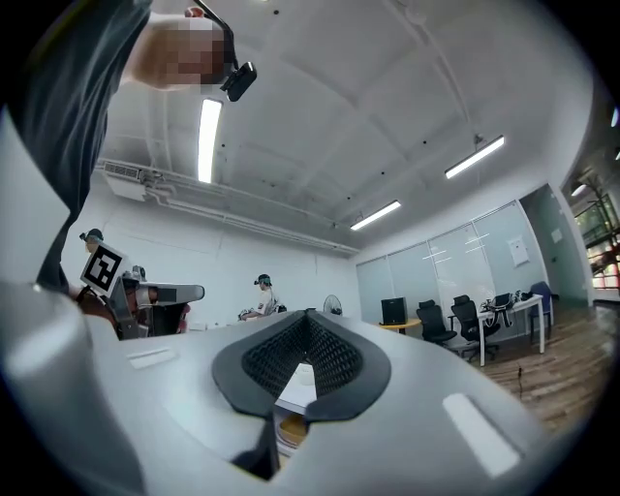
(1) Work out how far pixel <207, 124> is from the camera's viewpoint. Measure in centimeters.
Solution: 107.7 cm
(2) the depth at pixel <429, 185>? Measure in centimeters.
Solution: 292.3 cm
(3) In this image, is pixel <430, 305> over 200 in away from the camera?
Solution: no
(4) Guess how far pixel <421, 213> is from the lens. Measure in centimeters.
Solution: 305.7 cm
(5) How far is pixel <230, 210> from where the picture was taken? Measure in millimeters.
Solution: 3020 mm
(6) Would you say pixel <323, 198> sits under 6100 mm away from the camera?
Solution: yes
